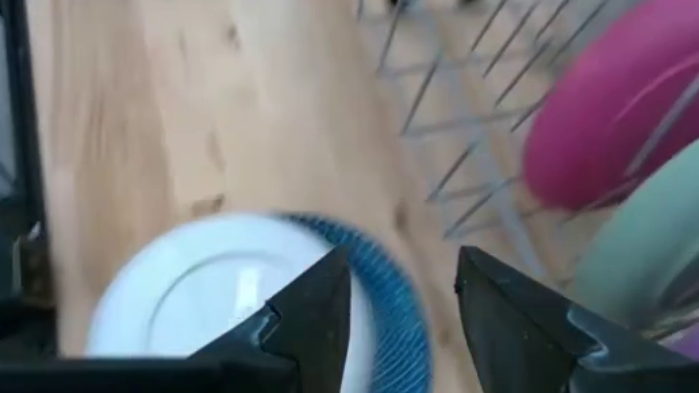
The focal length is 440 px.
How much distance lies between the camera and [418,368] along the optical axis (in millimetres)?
331

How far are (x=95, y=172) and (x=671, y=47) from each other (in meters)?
0.428

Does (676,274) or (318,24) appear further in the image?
(318,24)

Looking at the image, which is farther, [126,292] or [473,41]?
[473,41]

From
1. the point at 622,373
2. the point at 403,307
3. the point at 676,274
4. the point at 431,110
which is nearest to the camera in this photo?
the point at 622,373

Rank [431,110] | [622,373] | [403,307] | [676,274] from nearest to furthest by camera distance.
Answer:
1. [622,373]
2. [676,274]
3. [403,307]
4. [431,110]

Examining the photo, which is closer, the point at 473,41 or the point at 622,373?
the point at 622,373

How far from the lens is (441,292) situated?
37.9 centimetres

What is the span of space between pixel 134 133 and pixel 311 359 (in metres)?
0.388

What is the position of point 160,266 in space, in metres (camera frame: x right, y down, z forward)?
(-0.125, 0.046, 0.296)

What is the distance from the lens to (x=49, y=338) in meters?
0.323

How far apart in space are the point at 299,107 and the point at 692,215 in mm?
323

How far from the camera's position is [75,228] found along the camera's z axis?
35.5cm

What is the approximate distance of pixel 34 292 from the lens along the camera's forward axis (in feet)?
0.989

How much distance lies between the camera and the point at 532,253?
0.397 meters

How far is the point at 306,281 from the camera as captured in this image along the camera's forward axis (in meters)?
0.082

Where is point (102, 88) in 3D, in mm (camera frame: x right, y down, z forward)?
(-225, -99, 405)

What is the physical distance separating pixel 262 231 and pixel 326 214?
0.076 meters

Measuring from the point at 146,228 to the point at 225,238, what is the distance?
90mm

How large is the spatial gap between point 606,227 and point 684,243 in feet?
0.127

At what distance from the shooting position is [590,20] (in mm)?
426

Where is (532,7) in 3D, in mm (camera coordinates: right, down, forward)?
(224, -232, 522)

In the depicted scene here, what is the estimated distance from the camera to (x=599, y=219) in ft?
1.378
